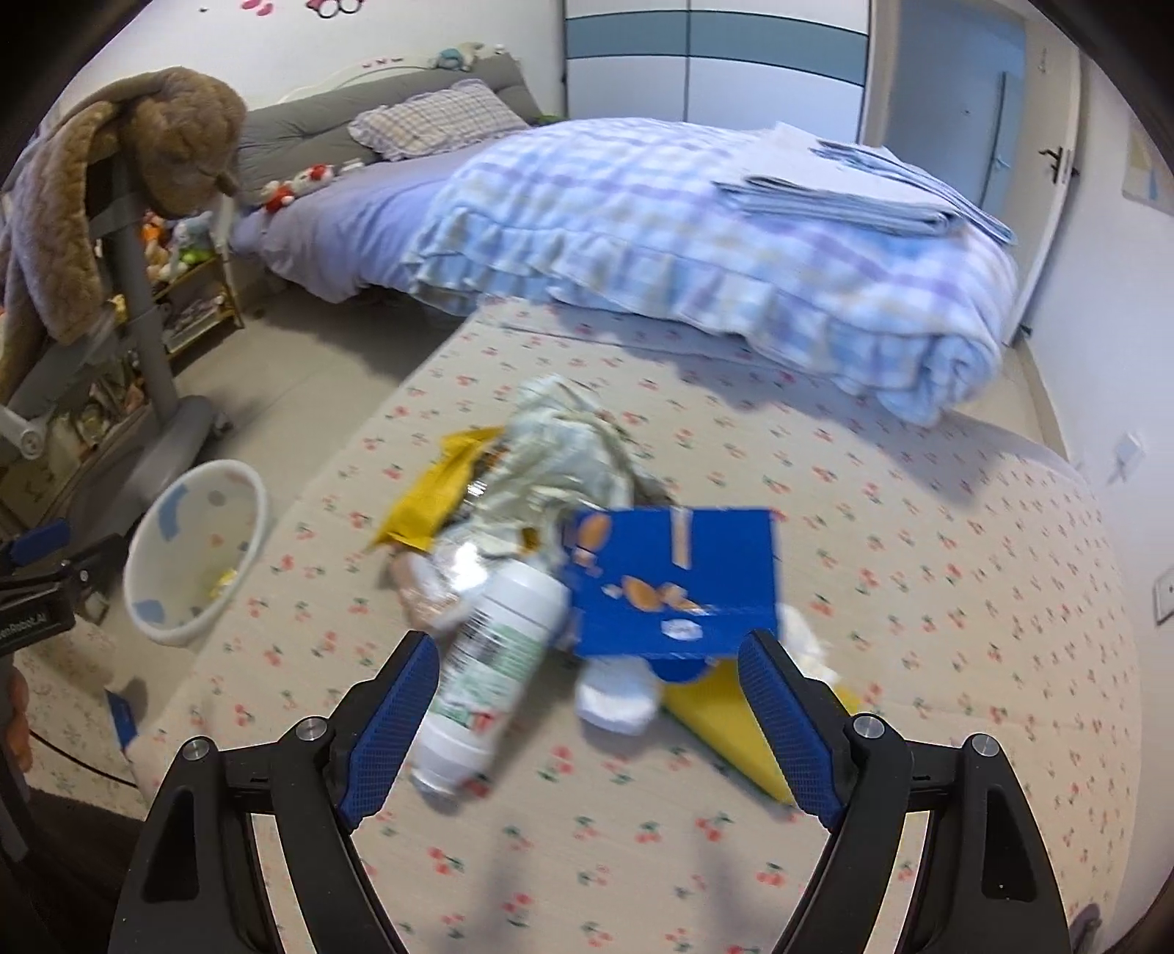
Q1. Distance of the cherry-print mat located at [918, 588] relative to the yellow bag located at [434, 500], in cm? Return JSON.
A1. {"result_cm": 31.5}

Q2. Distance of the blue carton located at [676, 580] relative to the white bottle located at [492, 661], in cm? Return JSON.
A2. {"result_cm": 8.6}

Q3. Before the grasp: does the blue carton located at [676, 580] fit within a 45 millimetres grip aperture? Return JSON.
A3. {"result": false}

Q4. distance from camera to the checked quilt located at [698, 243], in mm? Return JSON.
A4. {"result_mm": 323}

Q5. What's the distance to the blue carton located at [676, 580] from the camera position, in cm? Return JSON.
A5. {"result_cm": 19.6}

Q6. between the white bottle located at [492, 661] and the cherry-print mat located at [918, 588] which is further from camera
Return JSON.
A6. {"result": "cherry-print mat"}

